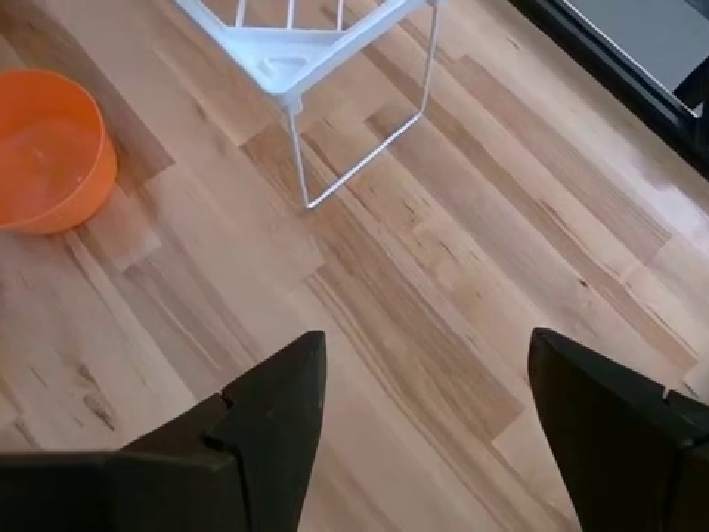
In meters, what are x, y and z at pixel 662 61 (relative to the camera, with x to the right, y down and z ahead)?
(0.932, -0.620, 1.377)

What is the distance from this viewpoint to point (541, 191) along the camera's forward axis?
36.8cm

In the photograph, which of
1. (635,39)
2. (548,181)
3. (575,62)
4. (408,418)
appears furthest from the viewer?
(635,39)

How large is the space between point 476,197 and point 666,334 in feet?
0.565

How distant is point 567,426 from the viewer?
0.278 feet

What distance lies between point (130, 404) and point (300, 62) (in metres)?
0.246

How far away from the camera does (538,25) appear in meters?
0.414

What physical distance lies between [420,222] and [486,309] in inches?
3.21

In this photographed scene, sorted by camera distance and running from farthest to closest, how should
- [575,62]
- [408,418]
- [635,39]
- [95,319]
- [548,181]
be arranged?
[635,39], [575,62], [548,181], [95,319], [408,418]

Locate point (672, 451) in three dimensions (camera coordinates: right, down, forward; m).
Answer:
(0.040, 0.024, 0.057)

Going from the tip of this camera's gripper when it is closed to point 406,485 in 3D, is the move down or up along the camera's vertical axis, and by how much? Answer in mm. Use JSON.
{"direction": "down", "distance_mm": 123}

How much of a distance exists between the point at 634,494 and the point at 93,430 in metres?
0.340

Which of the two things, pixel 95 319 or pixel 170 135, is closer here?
pixel 95 319

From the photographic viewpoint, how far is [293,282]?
0.350 metres

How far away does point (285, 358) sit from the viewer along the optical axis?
90 mm

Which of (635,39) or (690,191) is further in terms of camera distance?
(635,39)

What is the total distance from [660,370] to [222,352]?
1.016 feet

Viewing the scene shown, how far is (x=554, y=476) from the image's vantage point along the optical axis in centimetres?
30.7

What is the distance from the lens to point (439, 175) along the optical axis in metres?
0.373

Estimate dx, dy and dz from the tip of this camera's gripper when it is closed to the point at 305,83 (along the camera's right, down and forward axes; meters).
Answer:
(-0.041, -0.104, 0.118)

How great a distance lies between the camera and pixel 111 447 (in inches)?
12.59

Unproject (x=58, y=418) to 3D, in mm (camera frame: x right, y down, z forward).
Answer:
(-193, 100, 326)

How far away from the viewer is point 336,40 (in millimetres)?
224

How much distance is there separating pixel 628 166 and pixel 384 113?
203 mm

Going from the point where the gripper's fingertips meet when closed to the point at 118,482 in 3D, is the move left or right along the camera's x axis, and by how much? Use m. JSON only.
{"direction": "left", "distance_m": 0.037}

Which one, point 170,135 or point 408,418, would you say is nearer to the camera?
point 408,418

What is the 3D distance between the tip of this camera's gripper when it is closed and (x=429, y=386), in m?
0.230
